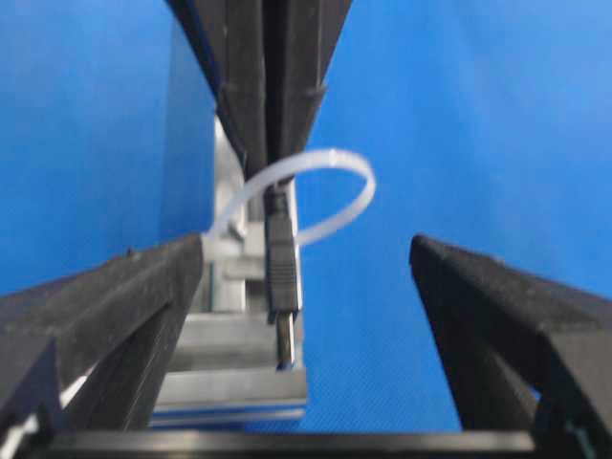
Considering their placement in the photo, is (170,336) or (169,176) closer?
(170,336)

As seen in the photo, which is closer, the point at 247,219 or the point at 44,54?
the point at 247,219

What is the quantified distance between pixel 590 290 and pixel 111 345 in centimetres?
20.2

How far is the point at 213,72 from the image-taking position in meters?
0.162

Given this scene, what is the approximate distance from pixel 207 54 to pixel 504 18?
0.716 ft

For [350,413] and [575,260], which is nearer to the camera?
[350,413]

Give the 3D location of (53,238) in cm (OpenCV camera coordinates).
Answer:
(-9.2, 0.5, 23.2)

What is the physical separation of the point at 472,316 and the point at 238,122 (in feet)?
0.277

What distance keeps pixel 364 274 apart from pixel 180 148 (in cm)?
9.5

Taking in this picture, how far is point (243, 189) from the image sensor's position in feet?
0.538

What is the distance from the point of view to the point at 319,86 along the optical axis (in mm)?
167

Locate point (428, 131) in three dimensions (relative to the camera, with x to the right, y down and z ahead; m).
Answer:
(0.060, -0.042, 0.275)

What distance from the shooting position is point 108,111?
10.48 inches

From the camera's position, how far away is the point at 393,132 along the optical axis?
0.273m

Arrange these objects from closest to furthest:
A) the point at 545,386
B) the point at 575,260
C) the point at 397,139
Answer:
the point at 545,386
the point at 575,260
the point at 397,139

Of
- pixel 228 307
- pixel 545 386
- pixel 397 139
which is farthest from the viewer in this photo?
pixel 397 139

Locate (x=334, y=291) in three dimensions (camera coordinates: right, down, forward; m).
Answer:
(0.015, 0.025, 0.229)

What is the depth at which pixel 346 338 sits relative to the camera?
21.9cm

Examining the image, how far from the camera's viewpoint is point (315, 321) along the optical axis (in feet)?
0.728

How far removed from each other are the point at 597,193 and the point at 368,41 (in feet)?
0.423

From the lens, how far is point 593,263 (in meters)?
0.245

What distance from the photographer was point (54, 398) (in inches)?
3.06

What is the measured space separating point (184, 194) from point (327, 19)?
0.108 meters
